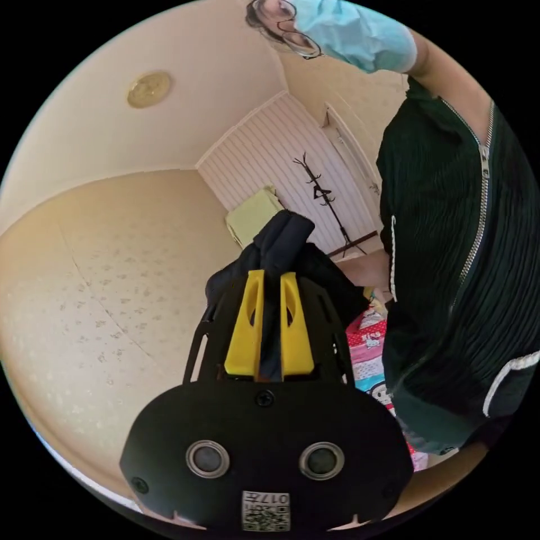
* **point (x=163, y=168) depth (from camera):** 180 cm
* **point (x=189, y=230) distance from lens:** 194 cm
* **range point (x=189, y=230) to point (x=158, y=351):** 153 cm
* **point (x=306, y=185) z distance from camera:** 211 cm
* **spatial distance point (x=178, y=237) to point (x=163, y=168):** 130 cm
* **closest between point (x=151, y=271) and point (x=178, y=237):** point (x=151, y=271)
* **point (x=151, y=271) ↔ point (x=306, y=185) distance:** 232 cm
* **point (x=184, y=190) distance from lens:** 206 cm
